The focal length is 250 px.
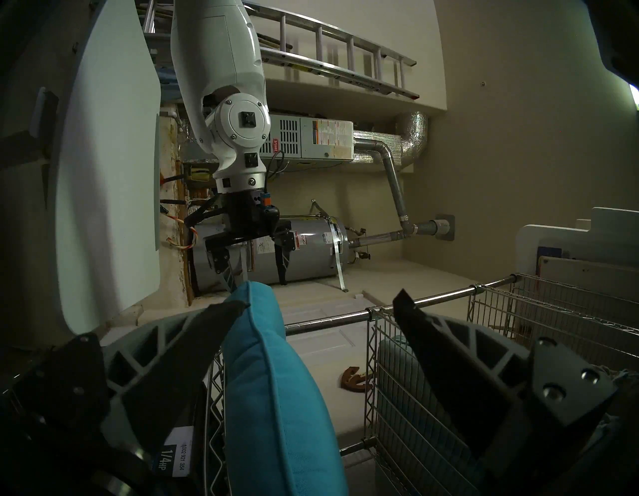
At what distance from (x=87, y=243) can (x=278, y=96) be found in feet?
7.24

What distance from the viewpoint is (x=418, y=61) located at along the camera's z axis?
7.190 feet

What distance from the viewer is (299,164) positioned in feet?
7.26

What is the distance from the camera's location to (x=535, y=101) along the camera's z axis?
1.54m

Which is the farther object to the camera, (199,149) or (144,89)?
(199,149)

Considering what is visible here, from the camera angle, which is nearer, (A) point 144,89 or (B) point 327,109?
(A) point 144,89

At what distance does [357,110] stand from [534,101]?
1644mm

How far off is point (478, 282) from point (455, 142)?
4.729 ft

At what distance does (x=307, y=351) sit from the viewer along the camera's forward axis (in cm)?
133.5

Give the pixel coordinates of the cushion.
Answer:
(276, 381)

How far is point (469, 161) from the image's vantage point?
224.3 cm

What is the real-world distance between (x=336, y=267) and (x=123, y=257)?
2054 mm

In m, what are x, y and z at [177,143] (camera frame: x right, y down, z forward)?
(-1.058, -0.755, 1.740)

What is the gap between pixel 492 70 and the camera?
182.7cm

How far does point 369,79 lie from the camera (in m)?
1.90

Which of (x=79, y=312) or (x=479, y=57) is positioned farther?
(x=479, y=57)

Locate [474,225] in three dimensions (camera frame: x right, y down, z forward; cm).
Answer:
(156.6, -16.0, 225.3)

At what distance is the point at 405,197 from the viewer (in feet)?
10.31
